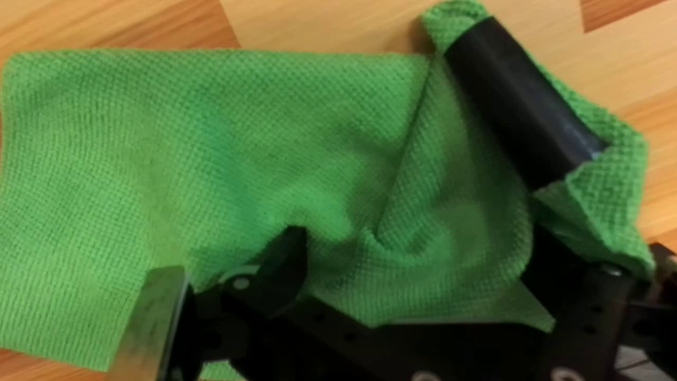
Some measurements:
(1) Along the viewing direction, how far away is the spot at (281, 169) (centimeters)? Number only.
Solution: 13.9
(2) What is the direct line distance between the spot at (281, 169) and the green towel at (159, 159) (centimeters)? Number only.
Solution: 4.1
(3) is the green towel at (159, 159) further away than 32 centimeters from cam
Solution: no
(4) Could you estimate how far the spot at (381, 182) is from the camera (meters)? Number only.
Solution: 0.139
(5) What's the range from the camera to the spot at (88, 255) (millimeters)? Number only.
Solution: 144
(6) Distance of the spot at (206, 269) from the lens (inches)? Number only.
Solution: 5.5
